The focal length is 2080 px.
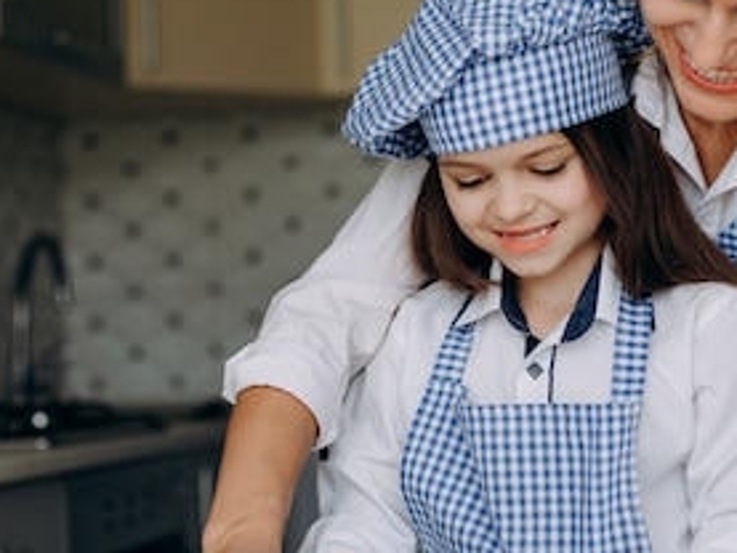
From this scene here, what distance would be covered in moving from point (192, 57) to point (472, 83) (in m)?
2.19

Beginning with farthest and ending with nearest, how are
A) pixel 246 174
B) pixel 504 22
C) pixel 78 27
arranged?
1. pixel 246 174
2. pixel 78 27
3. pixel 504 22

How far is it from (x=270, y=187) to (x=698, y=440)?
256 cm

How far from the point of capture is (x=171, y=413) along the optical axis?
386 cm

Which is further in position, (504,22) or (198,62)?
(198,62)

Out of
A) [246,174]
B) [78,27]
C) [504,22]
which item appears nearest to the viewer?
[504,22]

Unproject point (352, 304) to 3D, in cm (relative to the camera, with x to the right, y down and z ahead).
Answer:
(-1, 2, 183)

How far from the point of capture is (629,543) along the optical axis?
5.29 feet

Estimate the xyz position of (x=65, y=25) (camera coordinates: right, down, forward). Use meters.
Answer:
(-0.50, -0.41, 3.43)

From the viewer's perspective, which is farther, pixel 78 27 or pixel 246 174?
pixel 246 174

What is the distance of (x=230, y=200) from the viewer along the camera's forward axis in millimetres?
4165

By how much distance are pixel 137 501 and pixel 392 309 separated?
127 centimetres

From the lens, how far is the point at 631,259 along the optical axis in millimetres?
1712

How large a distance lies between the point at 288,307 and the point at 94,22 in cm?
185

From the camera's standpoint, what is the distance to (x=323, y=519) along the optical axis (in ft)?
5.96

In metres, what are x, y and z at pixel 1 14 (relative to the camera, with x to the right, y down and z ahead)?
(-0.56, -0.40, 3.16)

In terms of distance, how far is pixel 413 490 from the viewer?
173 centimetres

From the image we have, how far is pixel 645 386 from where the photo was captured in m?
1.67

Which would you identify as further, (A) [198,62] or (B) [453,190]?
(A) [198,62]

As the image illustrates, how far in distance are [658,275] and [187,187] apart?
8.33 ft

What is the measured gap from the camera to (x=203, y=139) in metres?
4.17

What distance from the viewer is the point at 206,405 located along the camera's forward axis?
3719 mm

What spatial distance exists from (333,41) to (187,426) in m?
0.89
